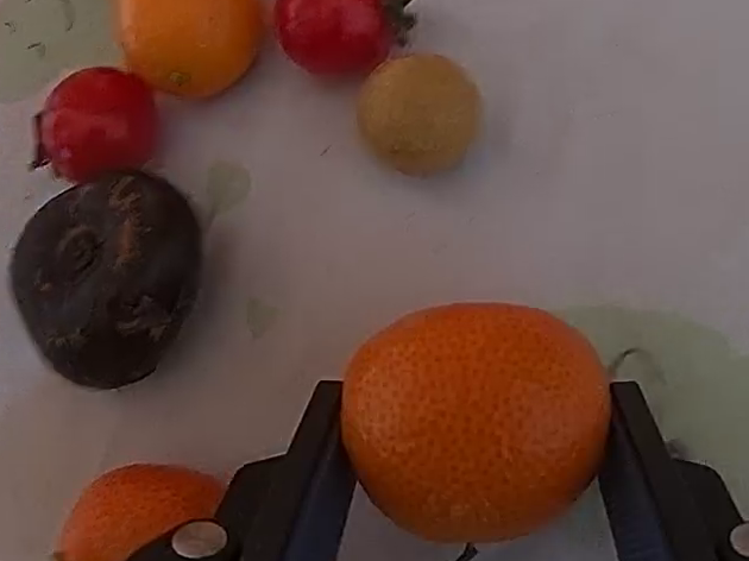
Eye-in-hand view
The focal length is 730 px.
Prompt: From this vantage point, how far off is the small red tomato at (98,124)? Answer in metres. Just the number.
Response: 0.139

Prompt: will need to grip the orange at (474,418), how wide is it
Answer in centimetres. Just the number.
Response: 3.8

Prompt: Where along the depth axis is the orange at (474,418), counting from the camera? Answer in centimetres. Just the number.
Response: 9.5

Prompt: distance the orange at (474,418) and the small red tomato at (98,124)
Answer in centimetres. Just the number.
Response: 10.2

